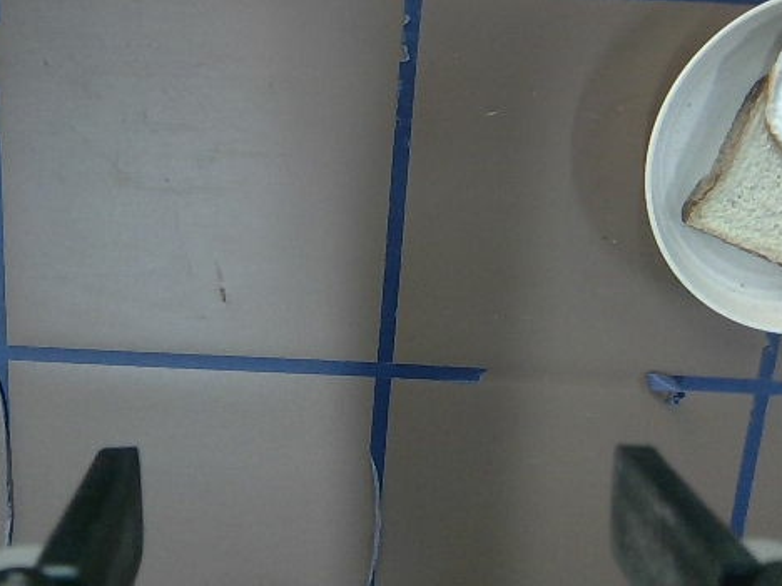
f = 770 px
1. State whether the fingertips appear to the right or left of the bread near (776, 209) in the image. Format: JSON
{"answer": "left"}
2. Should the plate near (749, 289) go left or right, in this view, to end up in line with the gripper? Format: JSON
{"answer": "left"}
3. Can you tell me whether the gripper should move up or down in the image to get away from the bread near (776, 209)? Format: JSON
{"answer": "down"}
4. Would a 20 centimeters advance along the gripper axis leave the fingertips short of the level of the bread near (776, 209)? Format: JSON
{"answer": true}
